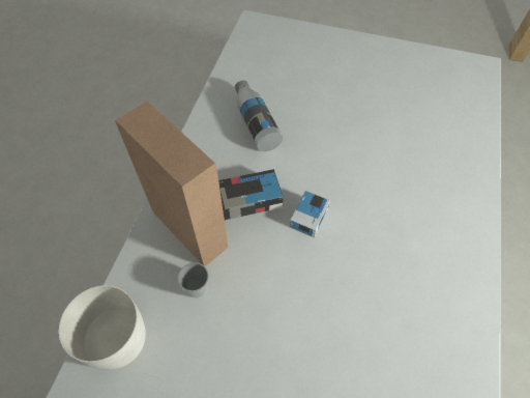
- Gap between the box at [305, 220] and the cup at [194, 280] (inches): 6.7
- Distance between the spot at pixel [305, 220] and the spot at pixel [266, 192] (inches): 3.4
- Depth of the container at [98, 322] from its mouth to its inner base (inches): 3.1
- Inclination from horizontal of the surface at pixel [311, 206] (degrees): 0
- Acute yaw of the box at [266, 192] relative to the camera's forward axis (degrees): 75
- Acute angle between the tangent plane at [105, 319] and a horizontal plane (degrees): 1
